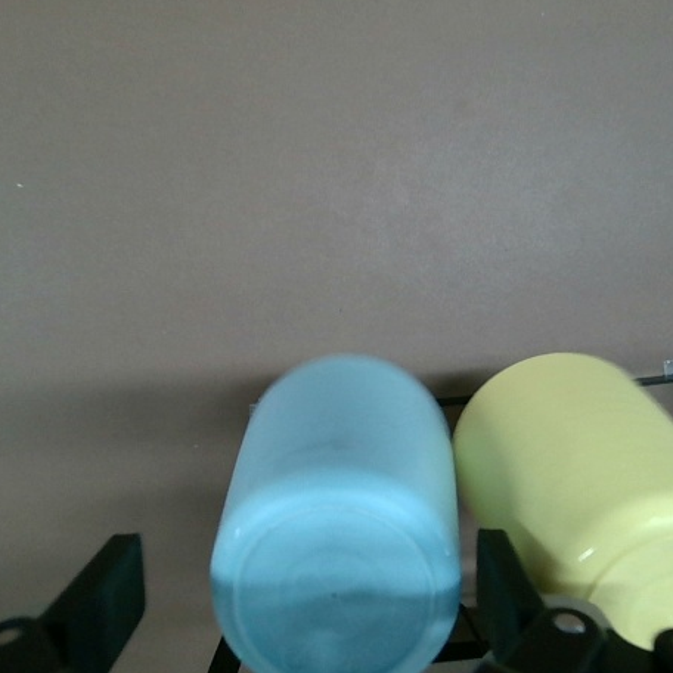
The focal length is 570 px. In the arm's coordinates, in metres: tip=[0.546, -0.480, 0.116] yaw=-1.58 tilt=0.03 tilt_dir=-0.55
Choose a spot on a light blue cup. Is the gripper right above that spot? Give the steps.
Light blue cup: pixel (337, 533)
Where the gripper would land: (312, 542)
Offset right in the image: about 0.007 m
Offset up in the image: about 0.017 m
Image right, in the arm's axes = (cos(yaw), sin(yaw)) = (cos(-1.58), sin(-1.58)) = (-0.009, -1.000)
Image up, in the arm's axes = (-sin(yaw), cos(yaw)) = (1.000, -0.009)
Move = offset right * image right + offset up * image up = 0.007 * (-0.009, -1.000) + 0.017 * (1.000, -0.009) = (0.017, -0.007) m
New position = tip + move = (0.546, -0.480) + (0.017, -0.007) = (0.563, -0.487) m
Length of the move = sqrt(0.017^2 + (-0.007)^2) = 0.018 m
Lined up (within 0.02 m)? 0.018 < 0.02, so yes
